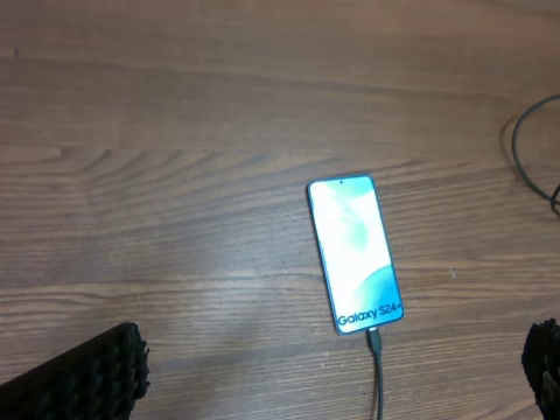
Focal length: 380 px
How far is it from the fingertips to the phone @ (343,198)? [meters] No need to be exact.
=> 0.31m
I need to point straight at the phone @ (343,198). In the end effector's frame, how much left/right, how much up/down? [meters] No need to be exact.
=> right: 0.02m, down: 0.09m
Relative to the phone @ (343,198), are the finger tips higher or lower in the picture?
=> lower
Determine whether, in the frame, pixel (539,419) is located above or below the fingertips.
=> below
